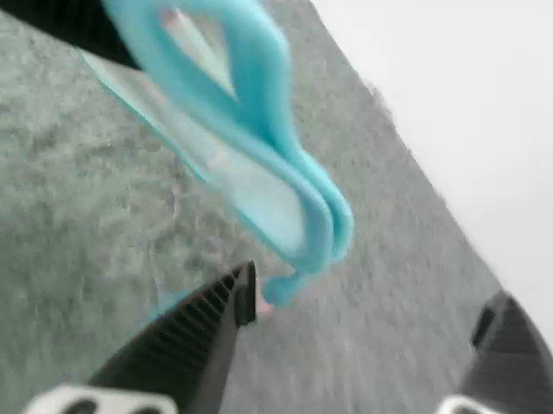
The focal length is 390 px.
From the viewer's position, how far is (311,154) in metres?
0.407

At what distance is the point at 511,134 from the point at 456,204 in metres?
0.109

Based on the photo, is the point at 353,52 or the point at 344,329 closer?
the point at 344,329

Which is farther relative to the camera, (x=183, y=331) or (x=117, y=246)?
(x=117, y=246)

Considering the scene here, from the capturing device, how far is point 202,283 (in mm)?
284

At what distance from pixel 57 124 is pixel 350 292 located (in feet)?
0.889

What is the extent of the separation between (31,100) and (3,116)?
0.023 metres

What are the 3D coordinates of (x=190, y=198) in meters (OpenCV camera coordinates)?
(-0.075, -0.007, 0.305)

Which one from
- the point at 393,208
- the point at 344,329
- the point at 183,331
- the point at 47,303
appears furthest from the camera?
the point at 393,208

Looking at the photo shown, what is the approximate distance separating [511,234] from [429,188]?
112 mm

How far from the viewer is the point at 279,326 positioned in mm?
303

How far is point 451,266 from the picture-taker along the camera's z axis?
0.460 metres

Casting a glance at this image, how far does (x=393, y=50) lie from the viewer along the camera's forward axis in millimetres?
498

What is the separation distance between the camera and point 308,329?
316 millimetres

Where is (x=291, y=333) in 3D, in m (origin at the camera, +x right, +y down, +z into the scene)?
(0.005, 0.099, 0.306)

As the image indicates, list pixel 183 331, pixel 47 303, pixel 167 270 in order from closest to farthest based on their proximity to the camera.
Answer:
pixel 183 331
pixel 47 303
pixel 167 270

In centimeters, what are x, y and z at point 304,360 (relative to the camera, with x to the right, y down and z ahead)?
(1.5, 11.9, 30.3)

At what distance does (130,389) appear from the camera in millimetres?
78

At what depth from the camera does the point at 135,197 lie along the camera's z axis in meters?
0.282

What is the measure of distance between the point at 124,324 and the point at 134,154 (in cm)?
12.5

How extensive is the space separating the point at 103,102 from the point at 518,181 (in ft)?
1.474

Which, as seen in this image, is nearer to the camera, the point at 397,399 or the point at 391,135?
the point at 397,399

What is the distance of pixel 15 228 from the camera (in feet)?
0.770
